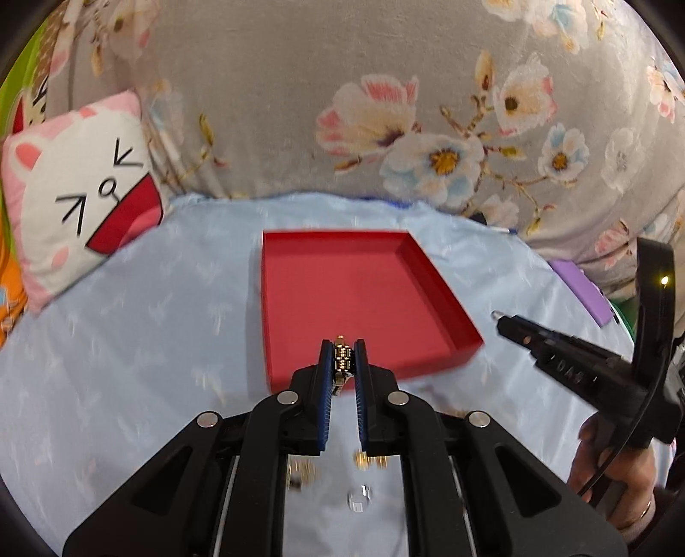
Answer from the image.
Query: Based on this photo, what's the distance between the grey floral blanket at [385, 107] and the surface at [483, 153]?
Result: Around 22.9 centimetres, point to point.
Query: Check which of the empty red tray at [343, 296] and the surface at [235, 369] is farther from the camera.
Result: The empty red tray at [343, 296] sits farther back.
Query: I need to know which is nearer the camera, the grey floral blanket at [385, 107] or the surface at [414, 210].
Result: The grey floral blanket at [385, 107] is closer.
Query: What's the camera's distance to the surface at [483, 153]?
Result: Roughly 45.1 centimetres.
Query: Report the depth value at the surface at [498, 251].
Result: Roughly 49.0 centimetres.
